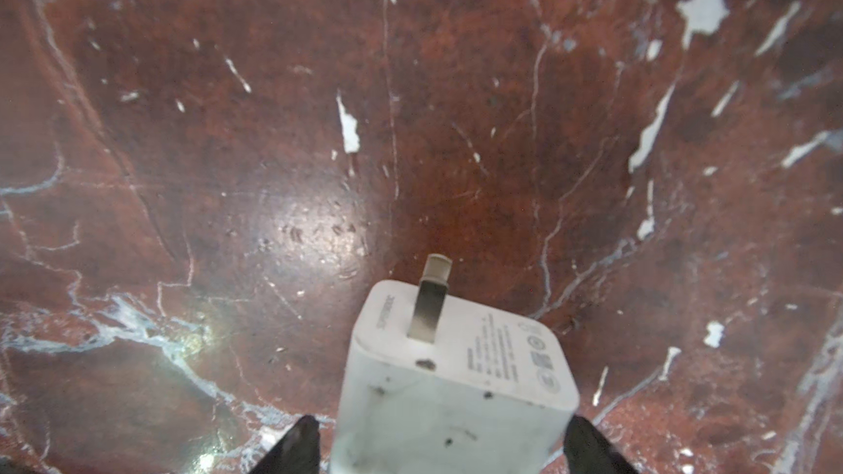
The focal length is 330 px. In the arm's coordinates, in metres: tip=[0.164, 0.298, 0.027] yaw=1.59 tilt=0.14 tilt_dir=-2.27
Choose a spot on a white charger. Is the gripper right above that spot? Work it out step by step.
White charger: at (461, 398)
Where the gripper would land: (434, 432)
Error right in the picture ≈ 0.007 m
Error up in the picture ≈ 0.025 m
Picture right, in the arm's axes = (cos(yaw), sin(yaw)) = (cos(1.59), sin(1.59)) = (-0.019, 1.000)
Picture up, in the arm's axes = (-sin(yaw), cos(yaw)) = (-1.000, -0.019)
Move = error right × picture right + error up × picture up = 0.007 × (-0.019, 1.000) + 0.025 × (-1.000, -0.019) = (-0.025, 0.007) m
New position = tip + move = (0.164, 0.298) + (-0.025, 0.007) = (0.139, 0.305) m
Length of the move = √((-0.025)² + 0.007²) = 0.026 m
Lined up (within 0.02 m)? 0.026 ≥ 0.02, so no
